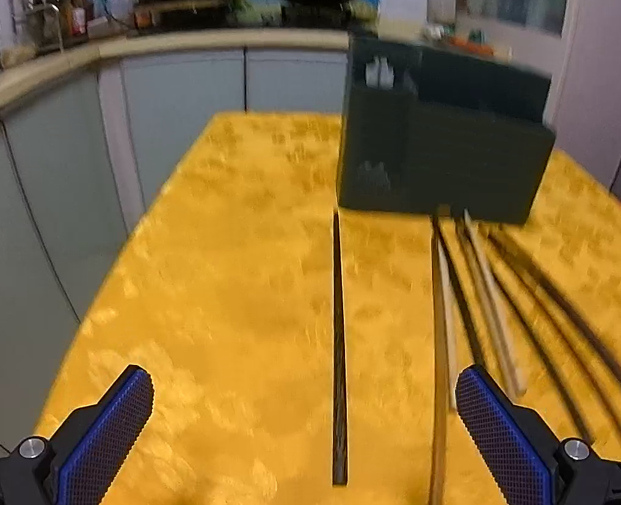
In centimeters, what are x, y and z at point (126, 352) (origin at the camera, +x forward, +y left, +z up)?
(21.8, 12.0, -6.4)

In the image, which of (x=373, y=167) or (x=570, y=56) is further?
(x=570, y=56)

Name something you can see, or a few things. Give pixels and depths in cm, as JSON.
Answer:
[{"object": "holder", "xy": [443, 147], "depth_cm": 31.6}]

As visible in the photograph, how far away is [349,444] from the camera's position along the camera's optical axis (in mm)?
182

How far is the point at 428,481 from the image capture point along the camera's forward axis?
165 mm

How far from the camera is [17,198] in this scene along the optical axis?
1.994 ft

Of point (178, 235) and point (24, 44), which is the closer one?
point (178, 235)

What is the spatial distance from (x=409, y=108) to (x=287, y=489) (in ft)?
0.955

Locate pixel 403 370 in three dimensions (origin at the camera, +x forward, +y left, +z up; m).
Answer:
(0.223, -0.058, -0.073)

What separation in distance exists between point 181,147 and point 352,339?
0.996 meters

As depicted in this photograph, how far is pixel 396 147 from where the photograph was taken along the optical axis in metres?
0.319

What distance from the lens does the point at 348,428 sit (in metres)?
0.191

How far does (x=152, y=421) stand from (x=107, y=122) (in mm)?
1088

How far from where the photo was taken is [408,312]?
0.865 ft

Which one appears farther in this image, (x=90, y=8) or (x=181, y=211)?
(x=90, y=8)

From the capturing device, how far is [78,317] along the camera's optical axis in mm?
888

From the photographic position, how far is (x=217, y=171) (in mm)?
422

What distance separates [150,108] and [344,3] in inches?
27.75
